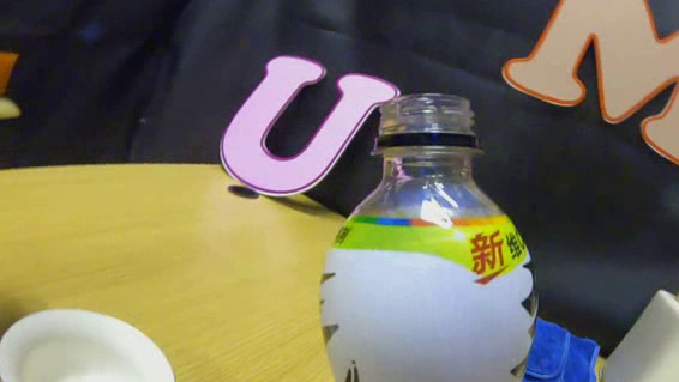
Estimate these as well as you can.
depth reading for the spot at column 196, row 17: 0.73 meters
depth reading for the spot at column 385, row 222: 0.08 meters
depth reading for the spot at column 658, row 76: 0.38 meters
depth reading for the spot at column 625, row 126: 0.42 meters
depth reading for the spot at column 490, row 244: 0.08 meters
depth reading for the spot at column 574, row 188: 0.47 meters
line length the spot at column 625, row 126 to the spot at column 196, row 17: 0.84 meters
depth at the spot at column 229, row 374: 0.24 meters
